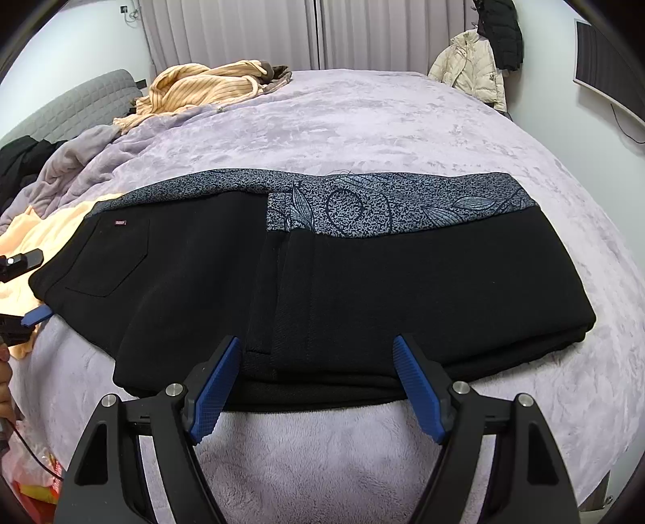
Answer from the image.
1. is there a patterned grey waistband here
Yep.
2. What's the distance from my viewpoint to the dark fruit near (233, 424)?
I can't spot any dark fruit.
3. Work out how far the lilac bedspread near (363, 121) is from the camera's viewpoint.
36.1 centimeters.
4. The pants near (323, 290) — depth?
13.4 centimeters.
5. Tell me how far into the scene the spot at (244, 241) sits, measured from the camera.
17.7 centimeters.
